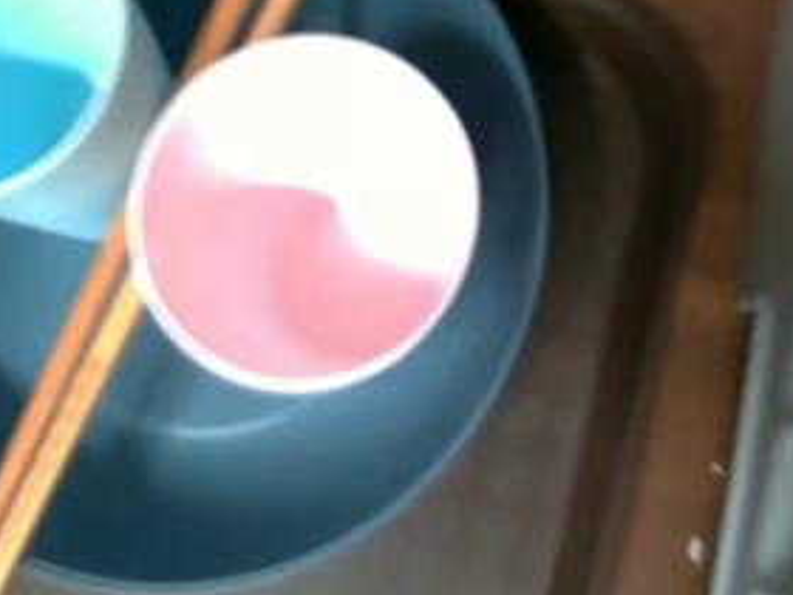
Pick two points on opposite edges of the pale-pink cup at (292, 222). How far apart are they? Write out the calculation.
Physical span: about 7.6 cm
Edge pixels: (175, 340), (429, 85)
Apparent span = sqrt((429 - 175)^2 + (340 - 85)^2) = 360 px
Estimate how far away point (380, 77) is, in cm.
19.6
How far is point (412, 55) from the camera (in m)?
0.263
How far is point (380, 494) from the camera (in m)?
0.236
